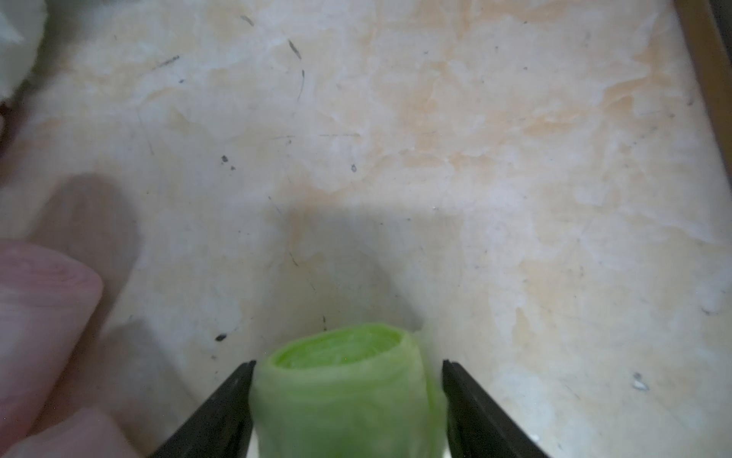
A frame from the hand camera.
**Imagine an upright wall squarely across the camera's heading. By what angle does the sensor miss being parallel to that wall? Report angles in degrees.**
About 82°.

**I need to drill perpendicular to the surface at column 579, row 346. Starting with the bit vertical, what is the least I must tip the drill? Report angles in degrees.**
About 0°.

